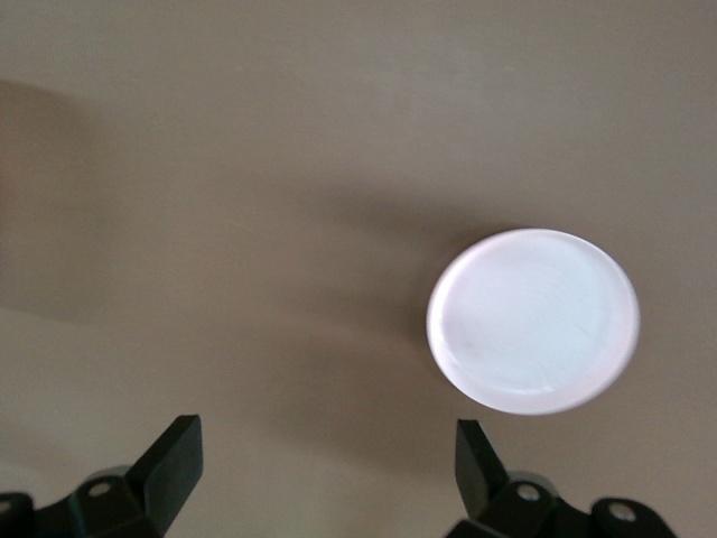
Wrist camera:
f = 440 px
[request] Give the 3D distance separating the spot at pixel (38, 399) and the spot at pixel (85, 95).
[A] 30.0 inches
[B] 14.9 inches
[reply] B
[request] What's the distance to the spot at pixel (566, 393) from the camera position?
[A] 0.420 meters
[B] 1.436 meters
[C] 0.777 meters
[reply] A
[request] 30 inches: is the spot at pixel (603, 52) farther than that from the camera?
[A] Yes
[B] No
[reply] B
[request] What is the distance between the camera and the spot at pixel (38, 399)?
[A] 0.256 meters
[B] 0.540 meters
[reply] B
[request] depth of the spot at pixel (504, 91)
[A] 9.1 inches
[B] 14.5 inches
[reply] B
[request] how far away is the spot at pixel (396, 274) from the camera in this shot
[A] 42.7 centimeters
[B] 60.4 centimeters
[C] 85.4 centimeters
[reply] A
